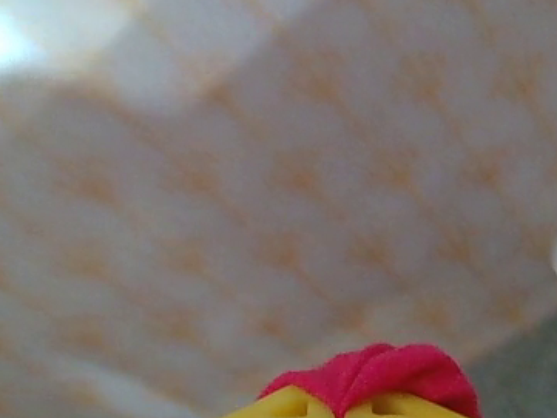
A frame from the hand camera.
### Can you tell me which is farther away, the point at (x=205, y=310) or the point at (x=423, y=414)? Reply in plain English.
That's the point at (x=205, y=310).

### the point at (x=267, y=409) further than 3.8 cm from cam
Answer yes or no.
yes

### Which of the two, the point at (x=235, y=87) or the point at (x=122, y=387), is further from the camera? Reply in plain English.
Probably the point at (x=122, y=387).

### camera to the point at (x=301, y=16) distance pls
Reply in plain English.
Estimated at 47.8 cm.

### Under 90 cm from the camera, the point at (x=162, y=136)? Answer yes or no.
yes

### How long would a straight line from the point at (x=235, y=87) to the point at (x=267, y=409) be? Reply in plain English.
Looks like 44.8 cm.

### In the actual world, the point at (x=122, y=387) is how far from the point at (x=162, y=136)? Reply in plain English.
It's about 32.0 cm.

